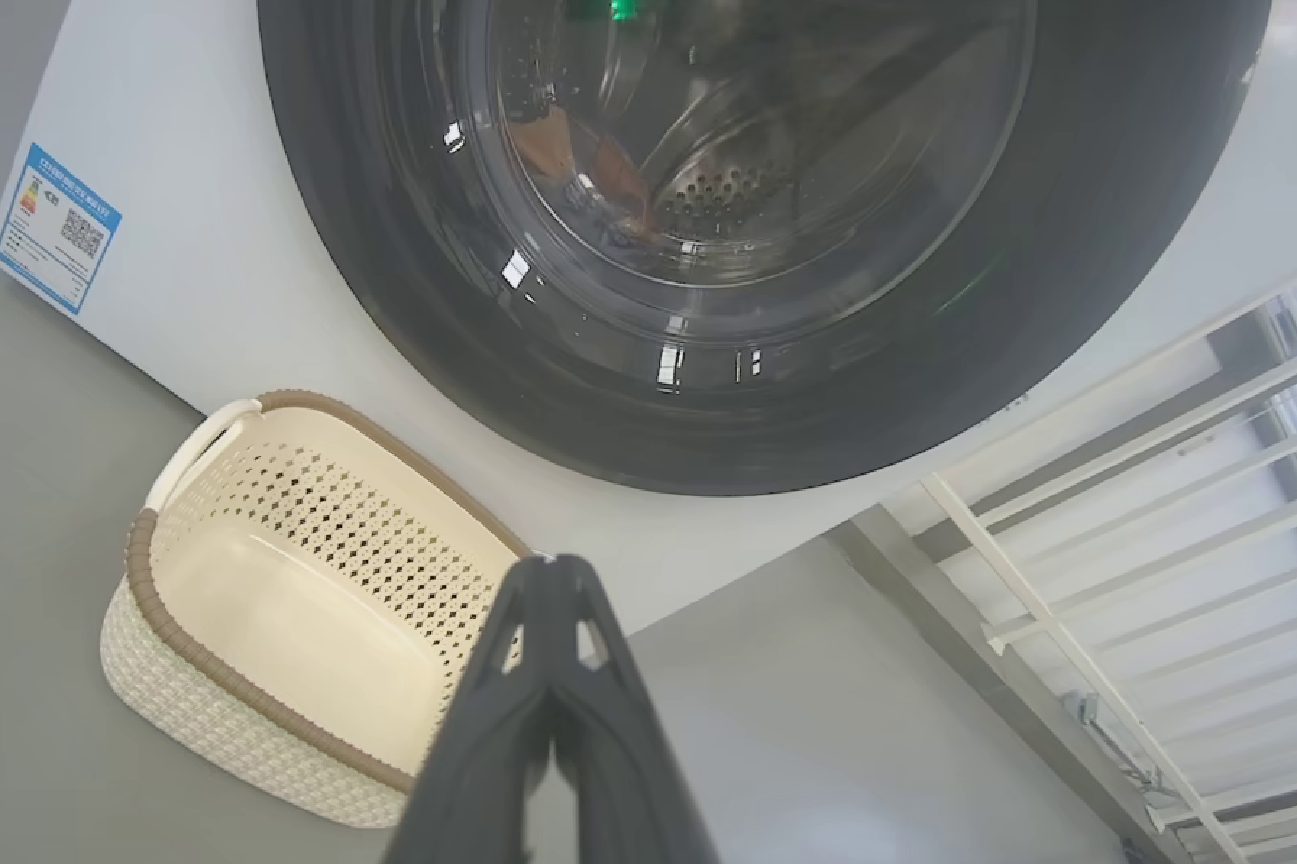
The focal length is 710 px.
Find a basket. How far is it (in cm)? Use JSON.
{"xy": [322, 559], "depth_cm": 56.7}
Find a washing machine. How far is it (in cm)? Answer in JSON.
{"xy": [695, 219], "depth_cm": 43.5}
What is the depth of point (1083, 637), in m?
1.634
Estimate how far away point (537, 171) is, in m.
0.422
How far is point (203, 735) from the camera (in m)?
0.383
